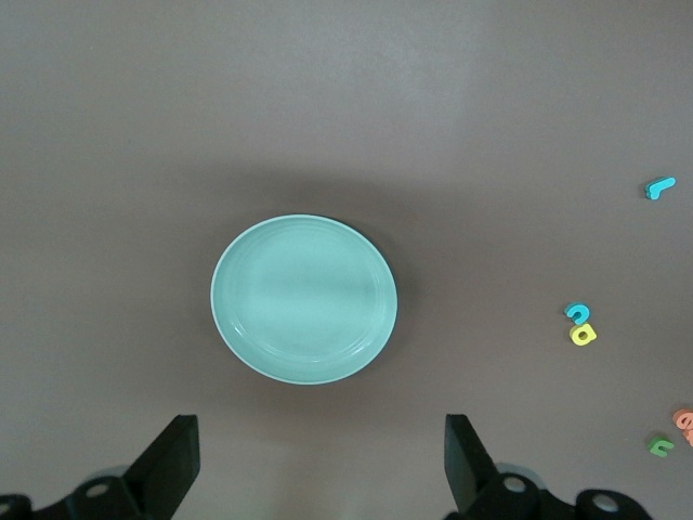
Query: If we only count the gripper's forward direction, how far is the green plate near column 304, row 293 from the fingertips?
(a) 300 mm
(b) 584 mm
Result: (a)
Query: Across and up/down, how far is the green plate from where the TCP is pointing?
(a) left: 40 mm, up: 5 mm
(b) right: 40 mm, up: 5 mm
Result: (a)
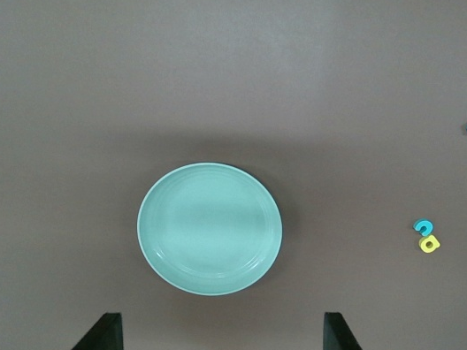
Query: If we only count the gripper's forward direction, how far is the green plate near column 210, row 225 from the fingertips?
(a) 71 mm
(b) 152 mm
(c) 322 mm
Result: (c)
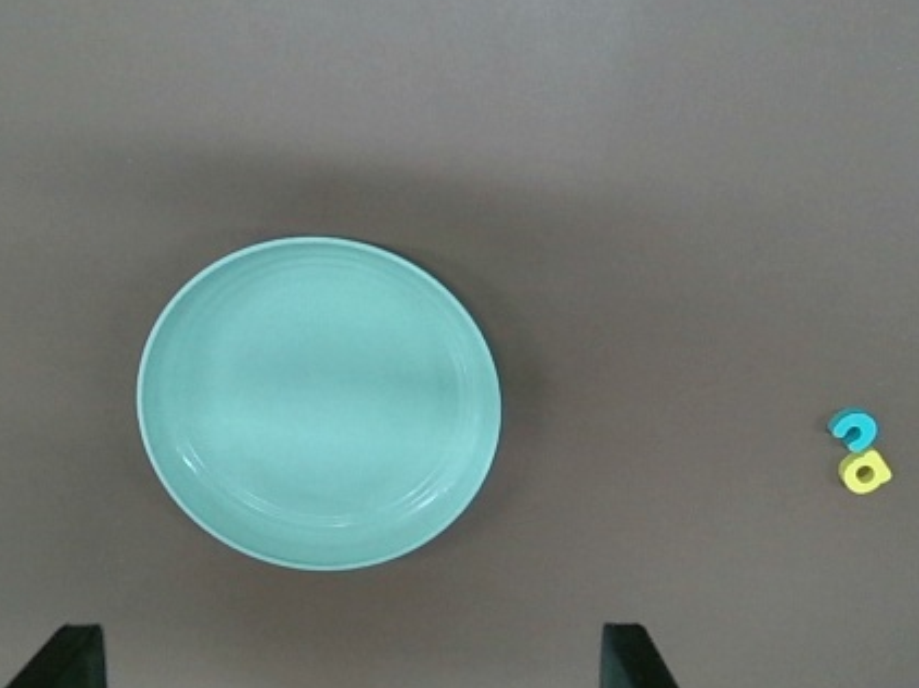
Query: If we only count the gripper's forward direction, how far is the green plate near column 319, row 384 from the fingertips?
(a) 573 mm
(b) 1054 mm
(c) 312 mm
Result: (c)
